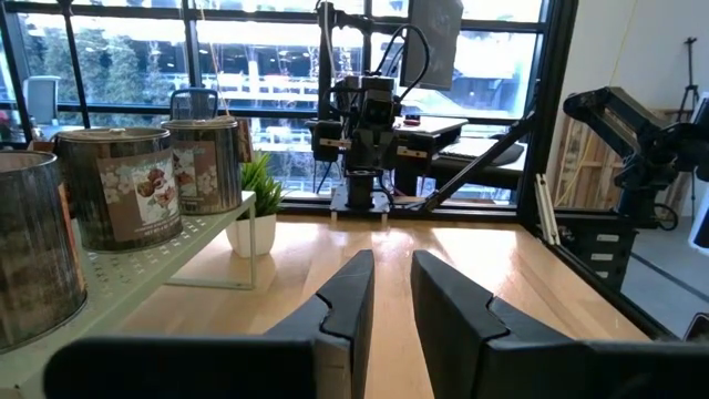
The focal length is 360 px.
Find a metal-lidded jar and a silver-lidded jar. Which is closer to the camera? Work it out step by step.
Metal-lidded jar: at (42, 287), depth: about 18.3 cm
Silver-lidded jar: at (205, 139), depth: about 35.8 cm
Comparison: 18.3 < 35.8
Closer: metal-lidded jar
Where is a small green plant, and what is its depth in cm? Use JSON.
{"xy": [259, 183], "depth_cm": 55.8}
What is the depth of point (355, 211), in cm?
76.6
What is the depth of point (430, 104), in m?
3.33
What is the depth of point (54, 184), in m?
0.19
